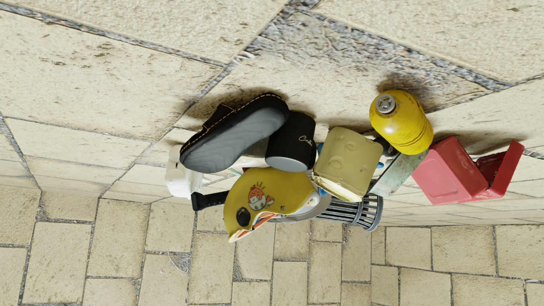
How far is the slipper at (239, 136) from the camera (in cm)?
69.7
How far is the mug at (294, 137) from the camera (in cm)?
71.1
